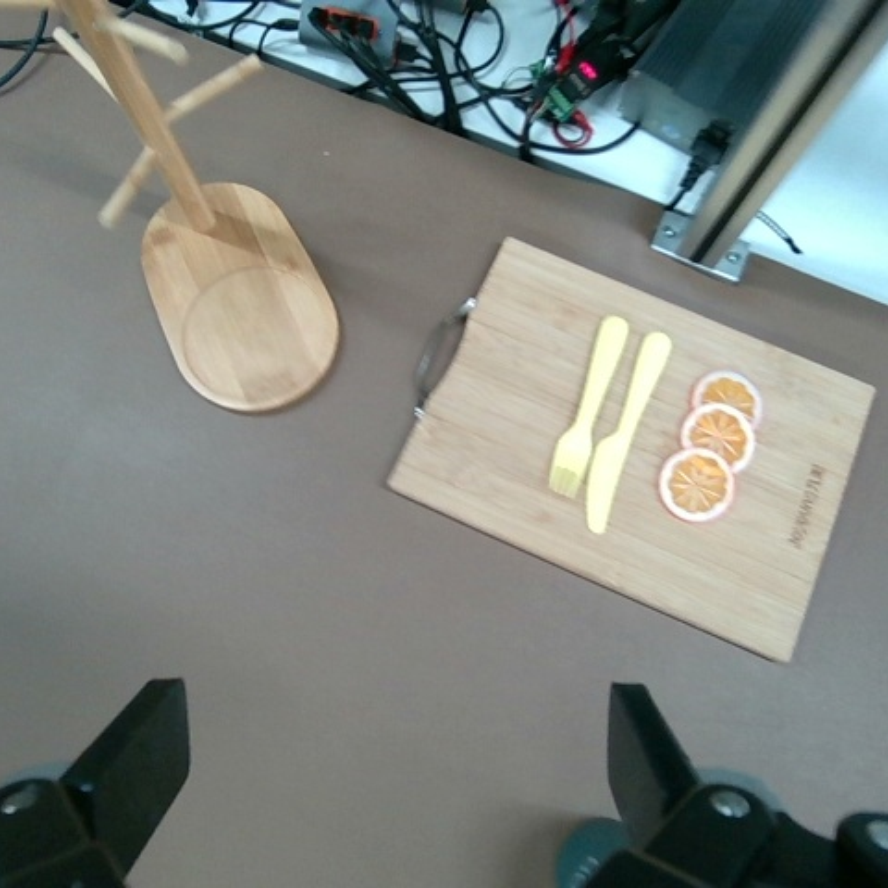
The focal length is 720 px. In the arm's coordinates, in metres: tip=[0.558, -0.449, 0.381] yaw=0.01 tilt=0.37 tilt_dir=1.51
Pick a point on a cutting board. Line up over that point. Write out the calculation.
Cutting board: at (735, 574)
Where the gripper would land: (419, 677)
Offset right in the image: about 0.243 m
Offset up in the image: about 0.070 m
Image right, in the arm's axes = (cos(yaw), sin(yaw)) = (cos(0.01), sin(0.01)) = (1.000, 0.010)
Image up, in the arm's axes = (-sin(yaw), cos(yaw)) = (-0.010, 1.000)
Move = offset right * image right + offset up * image up = 0.243 * (1.000, 0.010) + 0.070 * (-0.010, 1.000) = (0.242, 0.072) m
Goal = tip + move = (0.558, -0.449) + (0.242, 0.072) = (0.800, -0.377) m
Length of the move = sqrt(0.242^2 + 0.072^2) = 0.252 m
Lined up before moving (within 0.02 m)? 0.252 >= 0.02, so no
